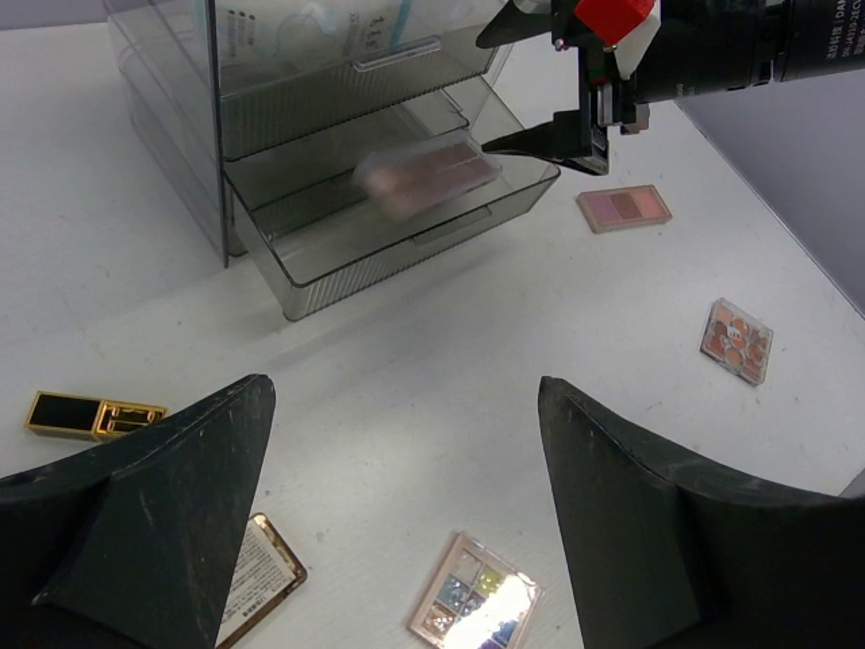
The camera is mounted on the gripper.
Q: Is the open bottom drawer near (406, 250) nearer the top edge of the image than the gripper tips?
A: Yes.
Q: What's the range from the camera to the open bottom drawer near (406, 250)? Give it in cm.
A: 35.2 cm.
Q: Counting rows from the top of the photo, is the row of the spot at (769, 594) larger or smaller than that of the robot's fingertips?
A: Larger.
